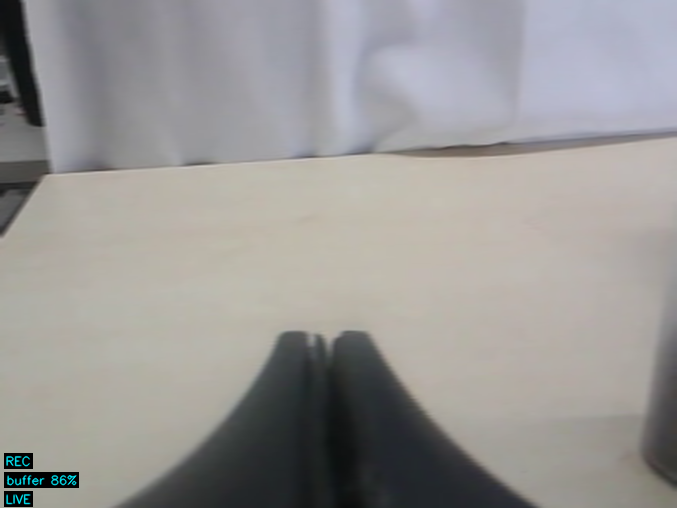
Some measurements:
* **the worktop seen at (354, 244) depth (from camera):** 53.6 cm
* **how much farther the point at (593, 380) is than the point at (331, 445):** 29.1 cm
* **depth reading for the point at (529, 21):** 61.4 cm
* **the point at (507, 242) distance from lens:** 53.1 cm
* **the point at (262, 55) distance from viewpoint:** 61.5 cm
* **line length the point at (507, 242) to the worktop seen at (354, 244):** 11.2 cm
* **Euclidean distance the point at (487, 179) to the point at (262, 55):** 22.0 cm
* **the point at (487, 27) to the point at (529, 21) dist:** 3.7 cm
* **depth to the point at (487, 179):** 62.4 cm
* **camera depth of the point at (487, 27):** 61.4 cm
